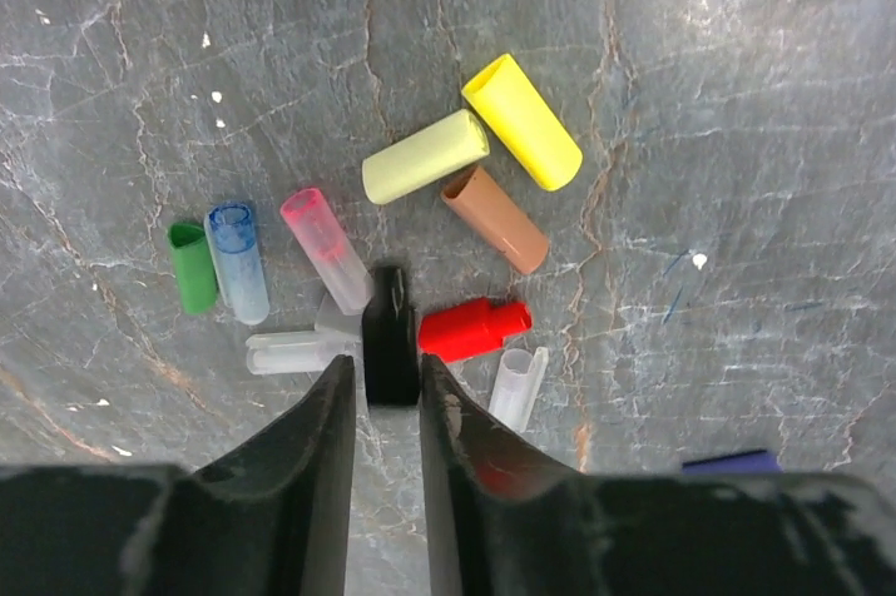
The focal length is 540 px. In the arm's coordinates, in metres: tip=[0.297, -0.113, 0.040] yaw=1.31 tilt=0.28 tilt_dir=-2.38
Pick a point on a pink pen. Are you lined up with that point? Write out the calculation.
Pink pen: at (306, 213)
Where the gripper would land: (388, 360)
Error right in the image ≈ -0.027 m
Error up in the image ≈ 0.034 m
Image right, in the arm's axes = (cos(yaw), sin(yaw)) = (cos(1.31), sin(1.31)) = (0.258, 0.966)
Image up, in the arm's axes = (-sin(yaw), cos(yaw)) = (-0.966, 0.258)
Move = error right · image right + error up · image up = -0.027 · (0.258, 0.966) + 0.034 · (-0.966, 0.258) = (-0.040, -0.017) m
New position = tip + move = (0.297, -0.113) + (-0.040, -0.017) = (0.257, -0.130) m
Distance to move = √((-0.040)² + (-0.017)²) = 0.043 m
Lined up (within 0.02 m)? 0.043 ≥ 0.02, so no
